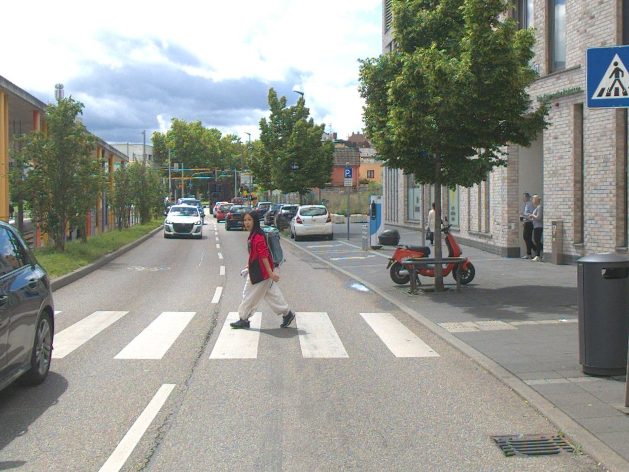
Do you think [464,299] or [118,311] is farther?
[464,299]

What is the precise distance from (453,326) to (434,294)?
3.79 m

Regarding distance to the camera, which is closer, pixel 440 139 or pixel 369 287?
pixel 440 139

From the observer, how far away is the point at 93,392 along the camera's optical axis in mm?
7100

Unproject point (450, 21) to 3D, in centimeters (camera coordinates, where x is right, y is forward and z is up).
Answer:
(248, 1474, 372)

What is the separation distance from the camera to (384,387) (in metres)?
7.31

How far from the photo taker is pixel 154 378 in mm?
7688

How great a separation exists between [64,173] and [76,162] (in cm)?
42

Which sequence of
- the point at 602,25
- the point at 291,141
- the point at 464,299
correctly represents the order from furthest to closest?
the point at 291,141
the point at 602,25
the point at 464,299

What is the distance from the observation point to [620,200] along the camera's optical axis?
1796 centimetres

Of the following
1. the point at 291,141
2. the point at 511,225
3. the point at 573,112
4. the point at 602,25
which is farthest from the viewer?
the point at 291,141

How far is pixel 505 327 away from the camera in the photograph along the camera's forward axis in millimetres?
10581

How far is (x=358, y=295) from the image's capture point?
50.1 feet

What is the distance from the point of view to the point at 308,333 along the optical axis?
1056 centimetres

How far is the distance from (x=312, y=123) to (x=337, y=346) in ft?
107

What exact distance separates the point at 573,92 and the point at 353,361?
13175 mm

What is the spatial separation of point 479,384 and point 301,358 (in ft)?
6.73

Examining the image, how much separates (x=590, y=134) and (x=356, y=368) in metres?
12.8

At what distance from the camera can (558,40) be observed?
67.9ft

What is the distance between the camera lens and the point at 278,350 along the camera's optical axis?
9.31m

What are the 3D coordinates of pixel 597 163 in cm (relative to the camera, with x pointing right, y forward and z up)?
(656, 1871, 160)

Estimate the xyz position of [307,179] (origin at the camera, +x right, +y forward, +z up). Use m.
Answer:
(-0.37, 40.08, 2.62)

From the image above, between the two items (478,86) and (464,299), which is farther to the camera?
(478,86)
